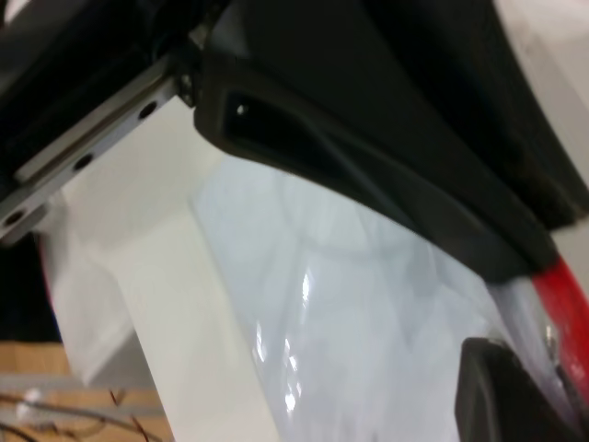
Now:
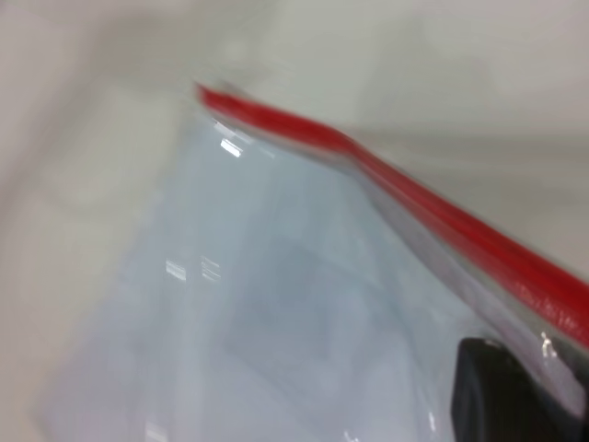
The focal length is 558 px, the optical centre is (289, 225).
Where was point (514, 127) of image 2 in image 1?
out of view
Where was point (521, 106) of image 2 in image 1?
out of view
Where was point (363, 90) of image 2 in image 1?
out of view
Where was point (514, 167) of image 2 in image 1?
out of view
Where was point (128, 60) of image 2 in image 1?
out of view
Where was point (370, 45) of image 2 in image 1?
out of view
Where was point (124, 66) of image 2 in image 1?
out of view
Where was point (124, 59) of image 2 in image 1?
out of view
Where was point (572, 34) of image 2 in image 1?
out of view
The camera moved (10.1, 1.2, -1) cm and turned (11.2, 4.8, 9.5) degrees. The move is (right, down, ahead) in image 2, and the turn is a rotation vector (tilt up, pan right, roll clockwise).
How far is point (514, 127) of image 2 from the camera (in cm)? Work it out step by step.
Same point in image 1: out of view, so can't triangulate
Depth ≈ 20.0 cm
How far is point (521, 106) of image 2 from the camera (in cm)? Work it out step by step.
Same point in image 1: out of view, so can't triangulate
Depth ≈ 20.0 cm
